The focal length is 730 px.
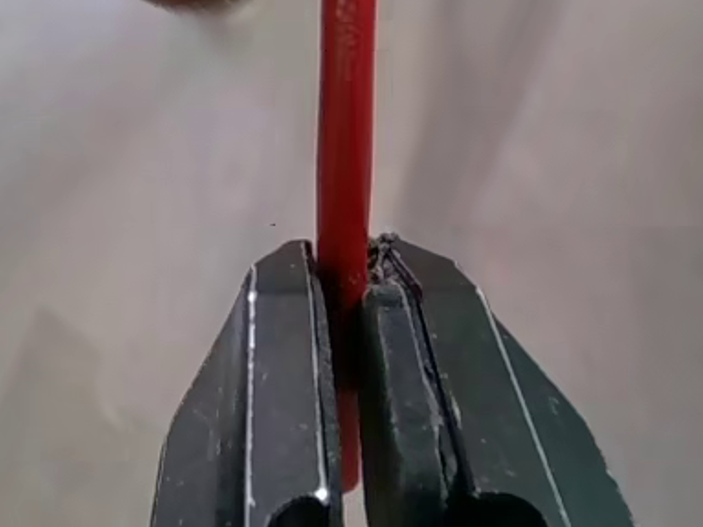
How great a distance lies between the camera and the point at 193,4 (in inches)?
6.75

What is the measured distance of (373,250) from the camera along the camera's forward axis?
0.089 metres

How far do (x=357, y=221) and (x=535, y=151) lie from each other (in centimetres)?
4.9

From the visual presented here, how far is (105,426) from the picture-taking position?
16.5 cm

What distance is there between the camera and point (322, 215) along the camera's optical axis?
3.27 inches

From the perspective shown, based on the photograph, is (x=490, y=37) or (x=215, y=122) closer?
(x=490, y=37)

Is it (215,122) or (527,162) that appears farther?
(215,122)

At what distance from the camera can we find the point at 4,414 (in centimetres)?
18.9

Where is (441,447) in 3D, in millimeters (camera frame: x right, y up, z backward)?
(7, -16, -65)

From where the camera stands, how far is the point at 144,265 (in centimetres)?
16.9

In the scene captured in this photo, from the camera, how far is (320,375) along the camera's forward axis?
68 mm

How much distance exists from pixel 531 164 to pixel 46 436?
133mm

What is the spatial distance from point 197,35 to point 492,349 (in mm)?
131

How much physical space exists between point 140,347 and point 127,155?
0.051 meters

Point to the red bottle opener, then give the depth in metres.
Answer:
(347, 32), 0.078 metres

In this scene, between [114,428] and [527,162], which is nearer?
[527,162]

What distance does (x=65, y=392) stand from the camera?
6.95 inches

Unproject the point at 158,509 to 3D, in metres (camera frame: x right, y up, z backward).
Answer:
(-0.016, -0.020, -0.061)
